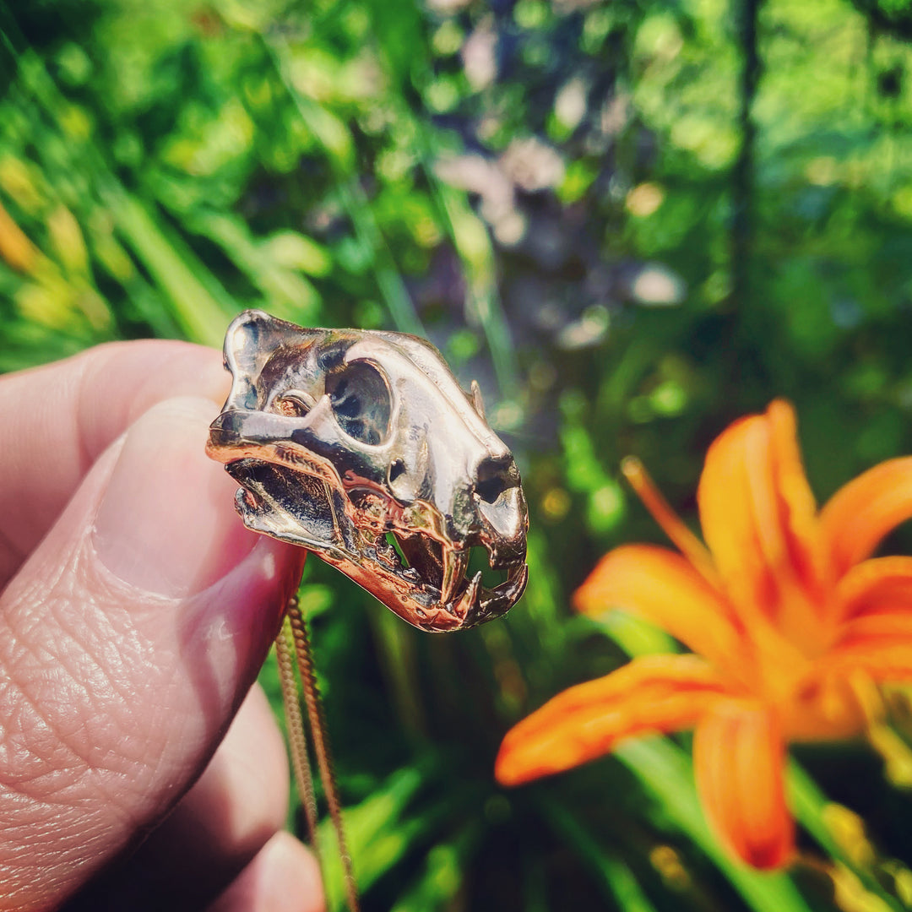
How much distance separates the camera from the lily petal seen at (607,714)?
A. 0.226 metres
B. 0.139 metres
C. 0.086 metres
A. 0.226 metres
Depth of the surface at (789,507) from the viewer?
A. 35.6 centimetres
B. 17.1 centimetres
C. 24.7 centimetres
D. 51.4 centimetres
C. 24.7 centimetres
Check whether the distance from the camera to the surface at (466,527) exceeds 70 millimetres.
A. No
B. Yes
B. Yes
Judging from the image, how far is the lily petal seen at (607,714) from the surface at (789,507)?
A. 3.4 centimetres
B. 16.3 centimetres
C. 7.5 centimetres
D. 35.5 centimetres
C. 7.5 centimetres
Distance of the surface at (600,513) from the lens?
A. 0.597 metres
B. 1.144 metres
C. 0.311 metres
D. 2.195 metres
C. 0.311 metres
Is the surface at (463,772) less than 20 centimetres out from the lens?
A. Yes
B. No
B. No
